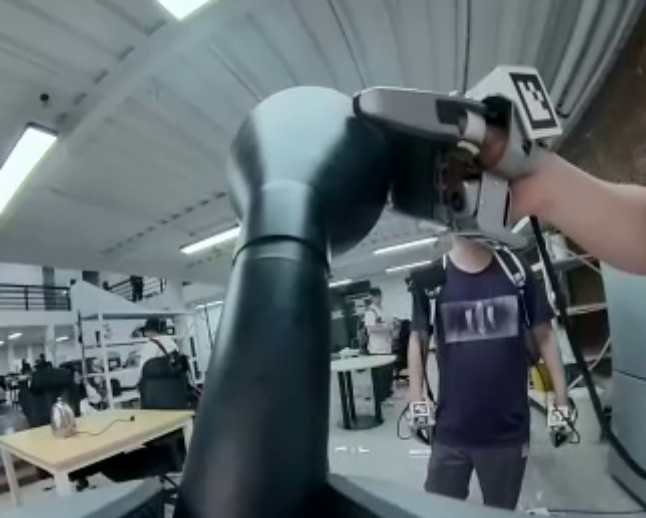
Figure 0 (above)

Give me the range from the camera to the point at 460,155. 27 cm
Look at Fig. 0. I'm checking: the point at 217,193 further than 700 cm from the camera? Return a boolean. false
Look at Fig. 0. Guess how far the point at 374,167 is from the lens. 23 cm
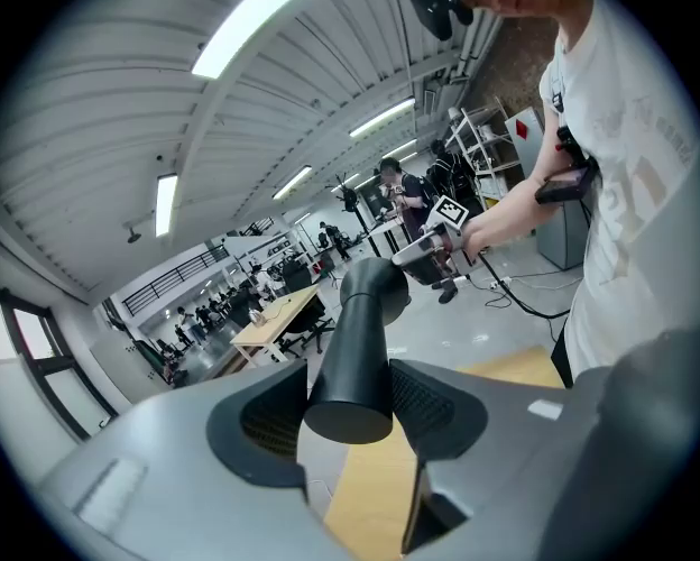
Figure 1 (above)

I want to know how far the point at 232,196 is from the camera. 279 cm
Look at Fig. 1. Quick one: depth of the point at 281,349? 234 cm
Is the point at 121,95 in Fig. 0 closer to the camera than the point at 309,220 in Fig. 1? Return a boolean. true
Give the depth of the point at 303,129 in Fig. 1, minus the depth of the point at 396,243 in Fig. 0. -401 cm
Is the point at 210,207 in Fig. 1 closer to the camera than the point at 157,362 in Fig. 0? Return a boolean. false
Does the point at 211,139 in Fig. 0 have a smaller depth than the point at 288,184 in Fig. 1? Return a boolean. true
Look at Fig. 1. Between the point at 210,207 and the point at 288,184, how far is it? 161 cm
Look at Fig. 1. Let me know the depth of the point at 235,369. 261 cm
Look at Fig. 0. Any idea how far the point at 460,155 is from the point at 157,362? 226 cm
